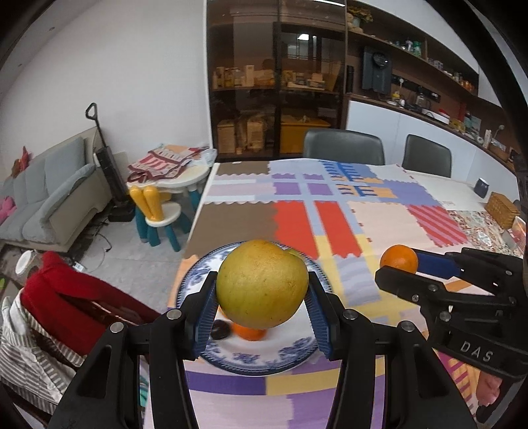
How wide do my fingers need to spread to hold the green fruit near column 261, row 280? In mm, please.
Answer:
It measures about 44mm.
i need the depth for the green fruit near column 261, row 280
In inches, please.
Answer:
It's roughly 3.4in from the lens.
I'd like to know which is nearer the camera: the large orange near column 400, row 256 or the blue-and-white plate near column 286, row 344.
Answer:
Closer: the large orange
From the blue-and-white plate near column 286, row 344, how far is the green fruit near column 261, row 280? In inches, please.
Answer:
Just about 6.9in.
